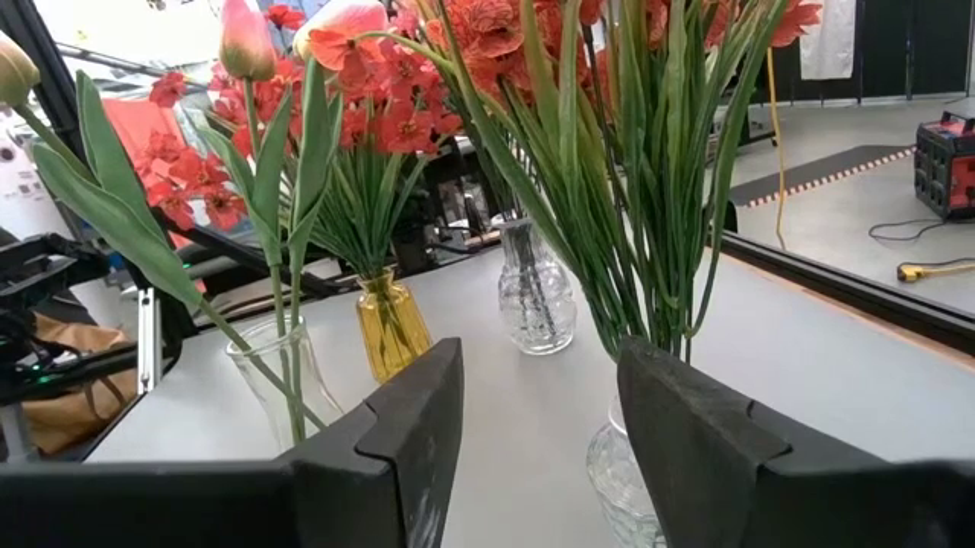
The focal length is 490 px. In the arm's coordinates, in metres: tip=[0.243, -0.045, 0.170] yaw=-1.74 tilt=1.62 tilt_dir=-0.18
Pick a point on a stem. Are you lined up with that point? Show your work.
Stem: at (276, 382)
Spot straight below the gripper: below the picture
Gap right in the picture ≈ -0.151 m
Gap up in the picture ≈ 0.147 m
Picture right, in the arm's axes = (cos(yaw), sin(yaw)) = (cos(-1.74), sin(-1.74)) = (-0.168, -0.986)
Picture up, in the arm's axes = (-sin(yaw), cos(yaw)) = (0.986, -0.168)
Move = gap right × picture right + gap up × picture up = -0.151 × (-0.168, -0.986) + 0.147 × (0.986, -0.168) = (0.170, 0.124) m
Target = tip + move = (0.243, -0.045) + (0.170, 0.124) = (0.413, 0.079) m
Distance to move = √(0.170² + 0.124²) = 0.210 m
Lined up (within 0.02 m)? 0.210 ≥ 0.02, so no
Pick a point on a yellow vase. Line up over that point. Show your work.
Yellow vase: at (390, 320)
Spot straight below the gripper: below the picture
Gap right in the picture ≈ -0.137 m
Gap up in the picture ≈ 0.339 m
Picture right, in the arm's axes = (cos(yaw), sin(yaw)) = (cos(-1.74), sin(-1.74)) = (-0.168, -0.986)
Picture up, in the arm's axes = (-sin(yaw), cos(yaw)) = (0.986, -0.168)
Move = gap right × picture right + gap up × picture up = -0.137 × (-0.168, -0.986) + 0.339 × (0.986, -0.168) = (0.357, 0.078) m
Target = tip + move = (0.243, -0.045) + (0.357, 0.078) = (0.600, 0.033) m
Distance to move = √(0.357² + 0.078²) = 0.365 m
Lined up to begin with (within 0.02 m)? 0.365 ≥ 0.02, so no
